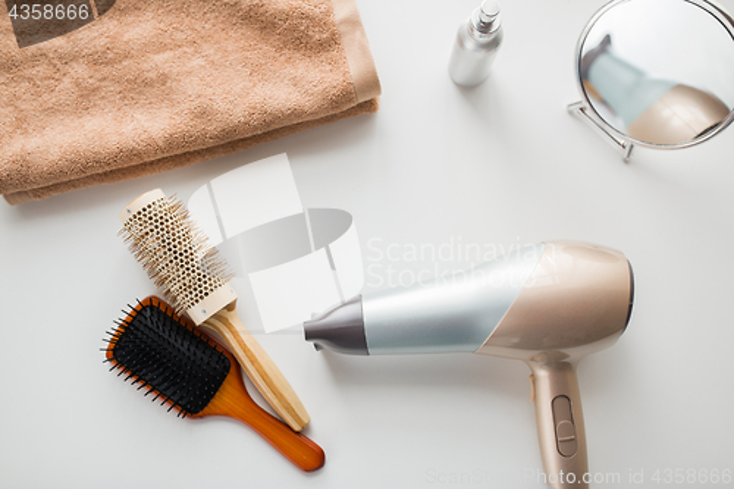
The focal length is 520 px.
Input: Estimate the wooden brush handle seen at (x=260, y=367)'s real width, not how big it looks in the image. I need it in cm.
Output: 2.4 centimetres
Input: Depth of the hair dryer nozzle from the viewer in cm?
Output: 42.0 centimetres
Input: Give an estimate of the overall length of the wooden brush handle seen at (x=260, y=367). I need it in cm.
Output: 12.3 centimetres
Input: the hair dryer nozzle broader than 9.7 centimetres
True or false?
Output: false
